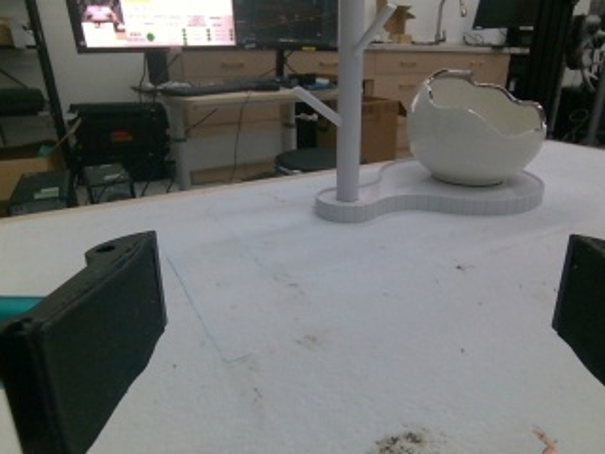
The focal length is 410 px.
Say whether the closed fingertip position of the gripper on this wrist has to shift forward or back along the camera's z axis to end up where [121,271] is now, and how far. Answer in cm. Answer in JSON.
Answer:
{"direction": "back", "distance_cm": 3.5}

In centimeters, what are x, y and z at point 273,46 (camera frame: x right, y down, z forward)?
(-12.9, -80.3, 182.6)

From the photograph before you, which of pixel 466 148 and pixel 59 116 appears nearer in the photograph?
pixel 466 148

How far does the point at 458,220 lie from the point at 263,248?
173 millimetres

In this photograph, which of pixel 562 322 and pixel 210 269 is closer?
pixel 562 322

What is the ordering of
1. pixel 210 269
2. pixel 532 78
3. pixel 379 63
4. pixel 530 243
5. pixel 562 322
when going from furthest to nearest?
pixel 532 78
pixel 379 63
pixel 530 243
pixel 210 269
pixel 562 322

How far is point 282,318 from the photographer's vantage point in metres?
0.23

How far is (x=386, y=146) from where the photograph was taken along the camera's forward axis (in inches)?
95.45

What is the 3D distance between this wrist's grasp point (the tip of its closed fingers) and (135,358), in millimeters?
59

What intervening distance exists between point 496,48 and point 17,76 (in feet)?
11.00

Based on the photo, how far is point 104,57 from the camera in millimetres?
2821

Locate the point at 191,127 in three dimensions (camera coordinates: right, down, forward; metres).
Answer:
(-0.511, -0.461, 1.922)

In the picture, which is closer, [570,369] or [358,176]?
[570,369]

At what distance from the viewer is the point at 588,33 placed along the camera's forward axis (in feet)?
10.07

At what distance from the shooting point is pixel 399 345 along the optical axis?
0.20 m

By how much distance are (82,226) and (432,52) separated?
3.10 meters

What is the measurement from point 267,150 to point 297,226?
5.987 feet

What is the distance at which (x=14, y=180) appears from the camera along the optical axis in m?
2.04

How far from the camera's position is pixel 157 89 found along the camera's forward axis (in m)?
1.50

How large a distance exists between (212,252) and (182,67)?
2.30 m

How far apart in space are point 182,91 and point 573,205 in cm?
131.3

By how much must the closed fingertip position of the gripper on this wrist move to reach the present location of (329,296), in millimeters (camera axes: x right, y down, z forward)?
(3, 34, 135)

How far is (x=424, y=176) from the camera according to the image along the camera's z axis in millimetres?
434

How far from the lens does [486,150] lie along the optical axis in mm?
365

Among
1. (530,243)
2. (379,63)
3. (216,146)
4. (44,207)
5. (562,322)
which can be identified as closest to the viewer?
(562,322)

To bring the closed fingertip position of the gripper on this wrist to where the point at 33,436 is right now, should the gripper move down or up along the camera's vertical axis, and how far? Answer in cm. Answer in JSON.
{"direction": "down", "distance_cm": 2.1}

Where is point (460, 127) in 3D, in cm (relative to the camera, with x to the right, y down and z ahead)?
(14.3, -9.0, 36.4)
